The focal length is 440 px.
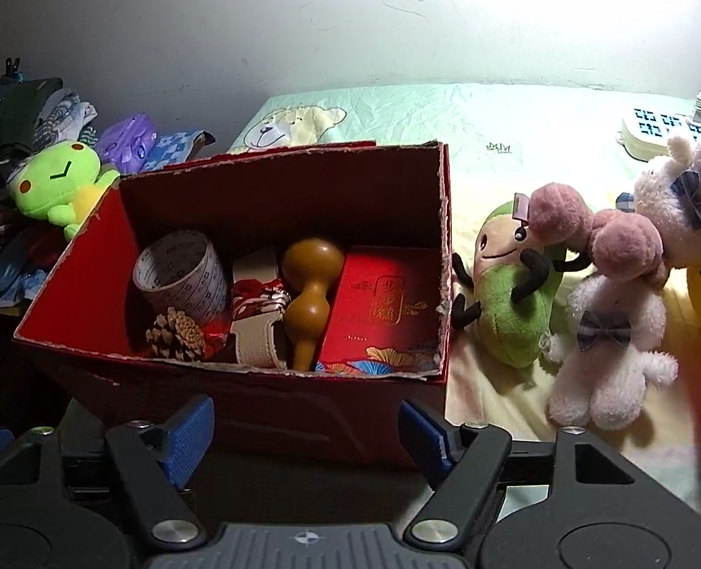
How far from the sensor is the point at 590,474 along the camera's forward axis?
7.7 cm

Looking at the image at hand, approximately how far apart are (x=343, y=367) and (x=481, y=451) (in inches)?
8.21

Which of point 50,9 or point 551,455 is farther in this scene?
point 50,9

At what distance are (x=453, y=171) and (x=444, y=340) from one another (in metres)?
0.342

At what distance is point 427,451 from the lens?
104 millimetres

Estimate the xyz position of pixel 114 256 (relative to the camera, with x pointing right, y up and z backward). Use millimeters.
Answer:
(-213, 27, -361)

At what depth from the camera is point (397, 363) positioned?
286 millimetres

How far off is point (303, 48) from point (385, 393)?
63.5 cm

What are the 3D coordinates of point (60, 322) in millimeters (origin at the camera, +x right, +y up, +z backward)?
(-226, -29, -294)

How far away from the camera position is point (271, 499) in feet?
0.916

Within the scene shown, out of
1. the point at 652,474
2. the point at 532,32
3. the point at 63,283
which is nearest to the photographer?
the point at 652,474

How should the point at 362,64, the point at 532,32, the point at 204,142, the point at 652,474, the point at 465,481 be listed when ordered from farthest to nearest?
the point at 204,142
the point at 362,64
the point at 532,32
the point at 652,474
the point at 465,481

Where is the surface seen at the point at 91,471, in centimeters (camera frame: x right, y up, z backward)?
(-5.5, -4.0, -7.7)

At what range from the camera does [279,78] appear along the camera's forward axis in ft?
2.304

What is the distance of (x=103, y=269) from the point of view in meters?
0.347

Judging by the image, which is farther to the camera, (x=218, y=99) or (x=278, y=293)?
(x=218, y=99)

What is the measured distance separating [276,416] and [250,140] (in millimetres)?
492

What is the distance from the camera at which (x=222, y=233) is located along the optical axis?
401mm

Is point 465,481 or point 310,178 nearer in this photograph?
point 465,481

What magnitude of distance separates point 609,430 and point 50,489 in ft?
1.064

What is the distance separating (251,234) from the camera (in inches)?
15.59

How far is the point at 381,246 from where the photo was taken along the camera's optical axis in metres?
0.362

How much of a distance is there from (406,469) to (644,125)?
1.636ft
